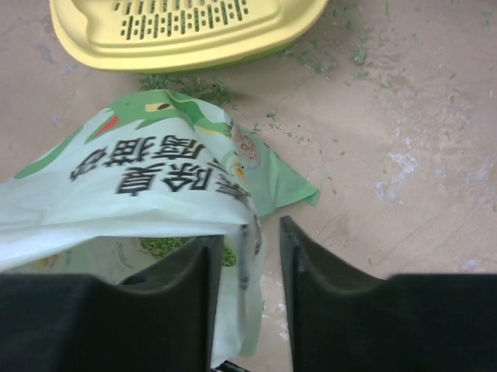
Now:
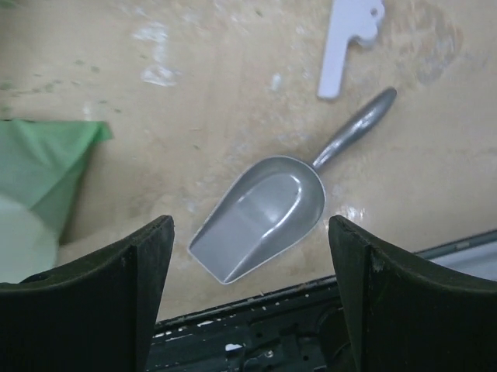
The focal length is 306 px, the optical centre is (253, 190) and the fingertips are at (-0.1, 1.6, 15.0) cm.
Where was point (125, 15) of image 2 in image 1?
[394, 137]
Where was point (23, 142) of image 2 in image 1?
[268, 169]
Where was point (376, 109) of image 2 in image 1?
out of view
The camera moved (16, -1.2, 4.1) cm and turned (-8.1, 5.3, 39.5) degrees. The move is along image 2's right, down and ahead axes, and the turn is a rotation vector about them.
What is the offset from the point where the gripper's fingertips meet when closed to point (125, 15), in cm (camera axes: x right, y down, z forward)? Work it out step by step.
Match in image 1: (394, 137)
Lens distortion: small
Without the rotation = (394, 137) rotated by (8.1, -5.3, -39.5) degrees = (289, 25)
Shift in x = 289 - 125 = 164 px
Pixels from centre = 289 - 253 = 36 px
Depth = (focal length · move right - pixels from centre · move ahead) / shift = (306 · 16 - 36 · 4.1) / 164 = (4896 - 147.6) / 164 = 4748.4 / 164 = 29.0 cm
Right of the camera ≈ -12.3 cm
Down from the camera ≈ -16.8 cm
Offset = (right, down, depth) - fingertips = (-12.3, -16.8, 29.0) - (-0.1, 1.6, 15.0) = (-12.2, -18.4, 14.0) cm
Between the fingers? no
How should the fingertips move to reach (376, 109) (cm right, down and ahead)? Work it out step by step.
Match in image 1: out of view, so can't triangulate
Estimated depth ≈ 24.8 cm
Right of the camera = (x - centre x) · depth / focal length = (376 - 253) · 24.8 / 306 = 10.0 cm
Down from the camera = (y - centre y) · depth / focal length = (109 - 190) · 24.8 / 306 = -6.6 cm
Offset = (right, down, depth) - fingertips = (10.0, -6.6, 24.8) - (-0.1, 1.6, 15.0) = (10.1, -8.2, 9.8) cm
Between the fingers? no
